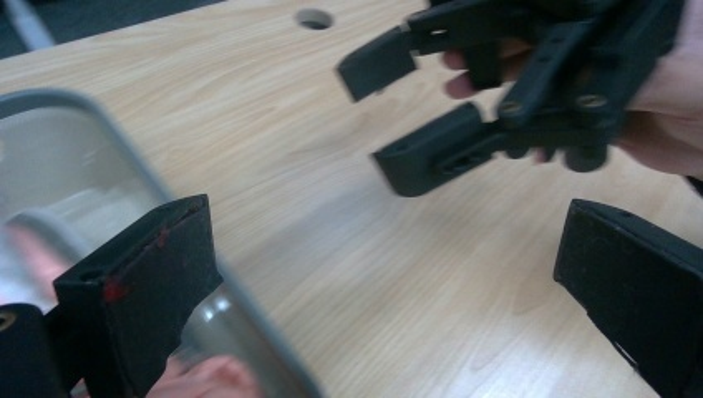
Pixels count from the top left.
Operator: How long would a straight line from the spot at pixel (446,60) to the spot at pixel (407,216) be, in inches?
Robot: Close to 5.5 inches.
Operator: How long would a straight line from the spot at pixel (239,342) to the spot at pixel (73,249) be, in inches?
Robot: Close to 5.2 inches.
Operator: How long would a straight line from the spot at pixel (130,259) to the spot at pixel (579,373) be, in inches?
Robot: Close to 11.9 inches.
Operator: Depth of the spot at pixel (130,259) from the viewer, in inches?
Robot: Close to 2.4 inches.
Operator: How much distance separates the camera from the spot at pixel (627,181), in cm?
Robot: The spot at pixel (627,181) sits about 37.8 centimeters away.
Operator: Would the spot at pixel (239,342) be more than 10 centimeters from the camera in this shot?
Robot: yep
